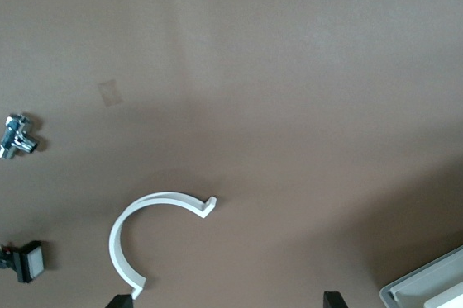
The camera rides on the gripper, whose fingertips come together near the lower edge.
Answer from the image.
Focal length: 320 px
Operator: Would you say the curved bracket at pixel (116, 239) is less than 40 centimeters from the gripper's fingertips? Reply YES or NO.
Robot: YES.
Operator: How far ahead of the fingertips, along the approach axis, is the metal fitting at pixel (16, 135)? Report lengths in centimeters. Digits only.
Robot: 23.7
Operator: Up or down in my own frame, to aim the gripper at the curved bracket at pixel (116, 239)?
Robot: down
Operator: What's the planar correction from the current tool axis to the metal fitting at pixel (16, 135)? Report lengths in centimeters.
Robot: left 27.9; up 9.4
